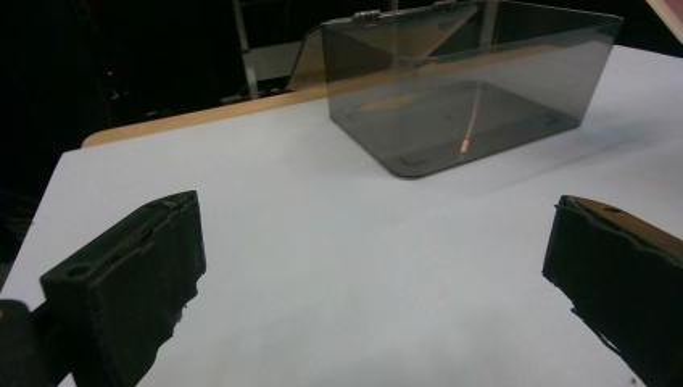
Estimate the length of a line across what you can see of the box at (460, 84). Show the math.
Physical size ≈ 26.0 cm
Edge pixels: (328, 102), (603, 66)
Apparent size = √((603 − 328)² + (102 − 66)²) = 277 px
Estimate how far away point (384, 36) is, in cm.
39.5
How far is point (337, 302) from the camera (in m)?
0.20
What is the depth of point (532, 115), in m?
0.31
